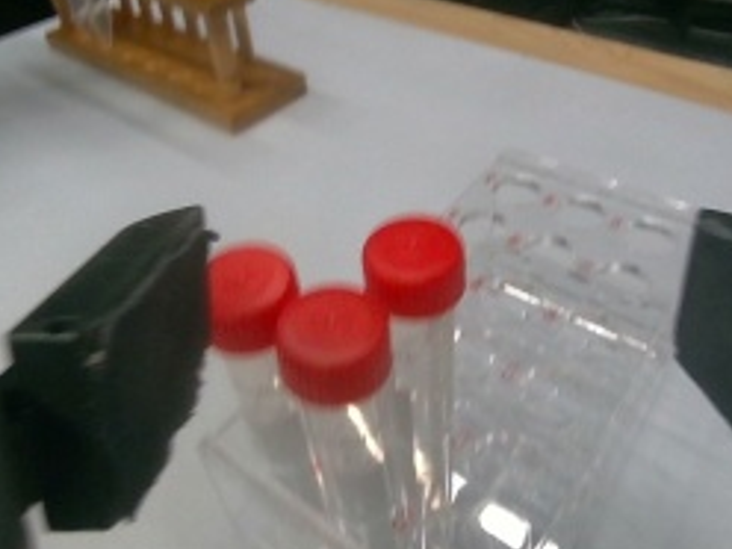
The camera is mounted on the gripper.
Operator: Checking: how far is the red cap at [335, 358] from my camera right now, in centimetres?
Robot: 10.9cm
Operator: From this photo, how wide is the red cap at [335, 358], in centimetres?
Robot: 1.9cm
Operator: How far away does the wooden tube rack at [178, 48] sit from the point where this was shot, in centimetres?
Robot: 47.9cm
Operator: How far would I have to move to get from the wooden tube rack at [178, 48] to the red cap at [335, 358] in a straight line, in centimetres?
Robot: 42.3cm
